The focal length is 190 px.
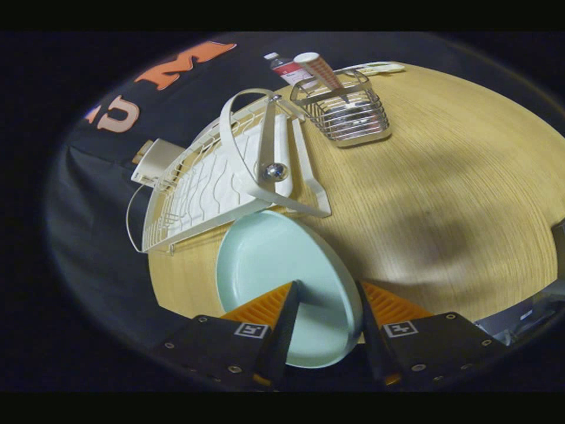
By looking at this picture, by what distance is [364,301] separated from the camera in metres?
0.101

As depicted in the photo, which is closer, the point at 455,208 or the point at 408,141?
the point at 455,208

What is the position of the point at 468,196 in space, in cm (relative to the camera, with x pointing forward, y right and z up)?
(10.5, 15.2, 1.7)

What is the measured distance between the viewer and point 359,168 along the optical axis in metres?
0.182

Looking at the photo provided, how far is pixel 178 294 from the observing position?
1.156ft

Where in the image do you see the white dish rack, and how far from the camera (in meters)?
(203, 182), 0.383 meters

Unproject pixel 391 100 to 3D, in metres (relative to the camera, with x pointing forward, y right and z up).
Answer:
(0.184, 0.131, 0.172)

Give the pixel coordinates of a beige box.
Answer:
(156,159)

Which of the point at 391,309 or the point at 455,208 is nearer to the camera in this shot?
the point at 391,309

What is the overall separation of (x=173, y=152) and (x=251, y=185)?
25.19 inches

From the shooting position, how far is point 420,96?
157mm

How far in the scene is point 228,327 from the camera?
0.074 metres

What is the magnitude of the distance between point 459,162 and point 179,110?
81.1cm

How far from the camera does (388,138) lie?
172 mm

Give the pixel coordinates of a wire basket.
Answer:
(354, 118)

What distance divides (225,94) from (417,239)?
709mm

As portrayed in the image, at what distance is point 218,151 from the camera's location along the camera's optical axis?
39.8cm

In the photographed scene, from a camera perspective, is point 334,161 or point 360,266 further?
point 334,161

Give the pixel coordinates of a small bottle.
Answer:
(286, 68)

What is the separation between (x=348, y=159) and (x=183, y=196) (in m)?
0.396

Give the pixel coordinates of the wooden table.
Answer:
(468, 176)

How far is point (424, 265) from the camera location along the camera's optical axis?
0.117m

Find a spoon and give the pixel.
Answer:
(325, 70)
